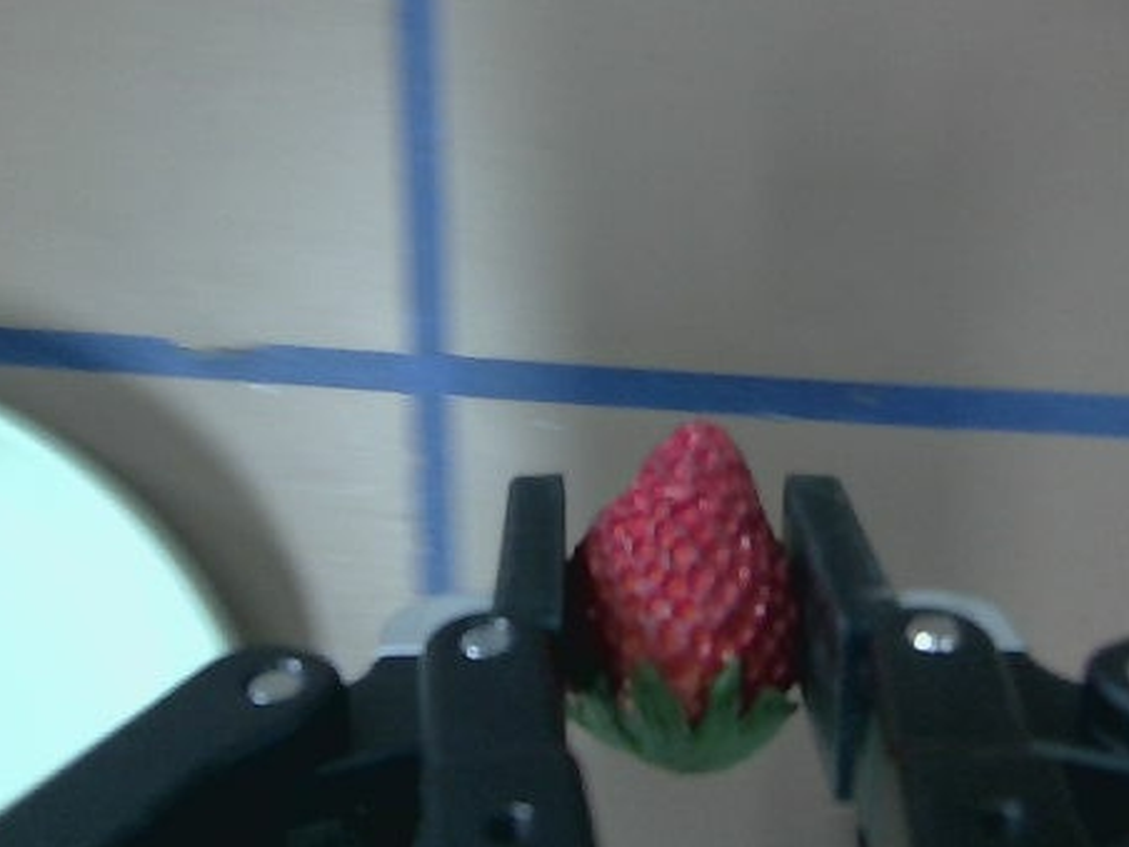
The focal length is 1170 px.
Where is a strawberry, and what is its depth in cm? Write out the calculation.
Location: (683, 600)
Endpoints: (680, 428), (687, 771)
Span in pixels = sqrt((687 - 680)**2 + (771 - 428)**2) = 343 px
Actual span ~ 4.0 cm
Depth = focal length * actual span / span in pixels = 1170 * 4.0 / 343 = 13.6 cm
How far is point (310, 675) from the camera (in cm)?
10.8
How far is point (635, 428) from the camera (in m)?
0.28
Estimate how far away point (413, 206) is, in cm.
27.0
